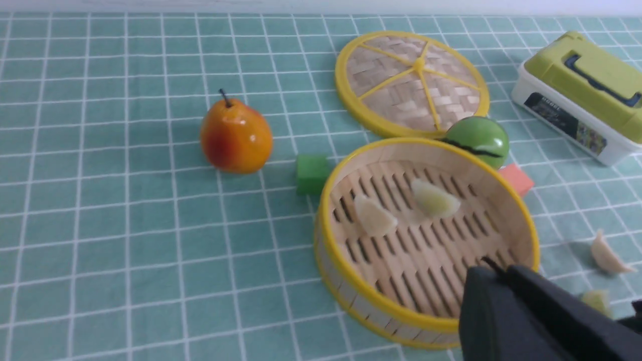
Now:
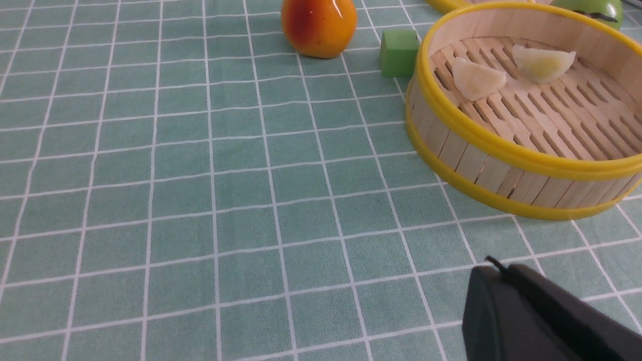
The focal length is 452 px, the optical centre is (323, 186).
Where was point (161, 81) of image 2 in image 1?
[81, 200]
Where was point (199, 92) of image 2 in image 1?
[118, 212]
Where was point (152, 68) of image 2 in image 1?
[73, 184]
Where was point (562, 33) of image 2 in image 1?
[453, 162]
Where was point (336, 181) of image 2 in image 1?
[246, 312]
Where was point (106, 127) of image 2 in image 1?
[27, 254]
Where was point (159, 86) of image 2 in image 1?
[80, 206]
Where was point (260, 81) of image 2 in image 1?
[178, 199]
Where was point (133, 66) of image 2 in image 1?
[55, 181]
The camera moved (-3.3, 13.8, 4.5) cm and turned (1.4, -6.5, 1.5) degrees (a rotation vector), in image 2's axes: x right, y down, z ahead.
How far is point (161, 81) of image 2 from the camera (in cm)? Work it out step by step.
Same point in image 1: (81, 200)
Lens distortion: small
Corrected for the turn = (81, 200) rotated by (-1.4, 6.5, -1.5) degrees = (144, 215)
Shift in y = 215 - 81 = 134 px
Pixels from centre = 215 - 186 = 29 px
Depth = (focal length * move down - pixels from centre * move ahead) / shift = (452 * 13.8 - 29 * 4.5) / 134 = (6237.6 - 130.5) / 134 = 6107.1 / 134 = 45.6 cm
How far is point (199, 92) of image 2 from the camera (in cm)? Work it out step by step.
Same point in image 1: (118, 212)
Lens distortion: small
Corrected for the turn = (118, 212) rotated by (-1.4, 6.5, -1.5) degrees = (178, 226)
Shift in y = 226 - 92 = 134 px
Pixels from centre = 226 - 186 = 40 px
Depth = (focal length * move down - pixels from centre * move ahead) / shift = (452 * 13.8 - 40 * 4.5) / 134 = (6237.6 - 180) / 134 = 6057.6 / 134 = 45.2 cm
